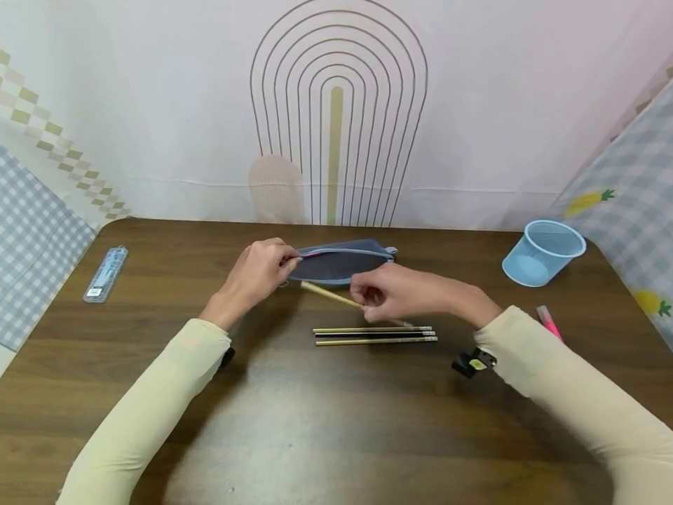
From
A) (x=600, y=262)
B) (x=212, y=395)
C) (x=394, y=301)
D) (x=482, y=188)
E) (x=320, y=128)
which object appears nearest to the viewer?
(x=394, y=301)

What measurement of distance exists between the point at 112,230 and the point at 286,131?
44.2 centimetres

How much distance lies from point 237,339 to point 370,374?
0.710ft

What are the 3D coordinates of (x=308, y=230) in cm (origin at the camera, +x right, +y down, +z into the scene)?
(-5.8, -5.0, 69.0)

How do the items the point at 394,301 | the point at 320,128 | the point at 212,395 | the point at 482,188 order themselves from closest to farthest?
the point at 394,301 < the point at 212,395 < the point at 320,128 < the point at 482,188

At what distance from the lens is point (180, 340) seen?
1.254 ft

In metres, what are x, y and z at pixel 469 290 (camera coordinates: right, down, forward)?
(0.153, 0.048, 0.394)

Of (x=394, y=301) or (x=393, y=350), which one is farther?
(x=393, y=350)

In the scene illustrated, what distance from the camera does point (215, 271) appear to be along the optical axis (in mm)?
613

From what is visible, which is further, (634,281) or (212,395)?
(634,281)

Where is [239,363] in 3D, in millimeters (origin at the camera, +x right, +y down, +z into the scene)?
(-148, 186, 499)

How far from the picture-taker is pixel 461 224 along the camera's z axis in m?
0.691

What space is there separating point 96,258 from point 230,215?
0.864 feet

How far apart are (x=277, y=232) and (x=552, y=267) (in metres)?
0.509

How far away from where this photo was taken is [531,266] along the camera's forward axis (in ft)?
1.981

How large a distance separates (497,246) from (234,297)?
0.540m

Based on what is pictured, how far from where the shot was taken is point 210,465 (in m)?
0.404

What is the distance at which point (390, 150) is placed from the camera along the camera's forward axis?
0.545 metres

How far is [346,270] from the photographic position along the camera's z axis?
611 millimetres

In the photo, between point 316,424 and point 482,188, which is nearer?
point 316,424

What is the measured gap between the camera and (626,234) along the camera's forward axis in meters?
0.650

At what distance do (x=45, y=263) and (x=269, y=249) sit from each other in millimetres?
397

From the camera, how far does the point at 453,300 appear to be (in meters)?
0.381
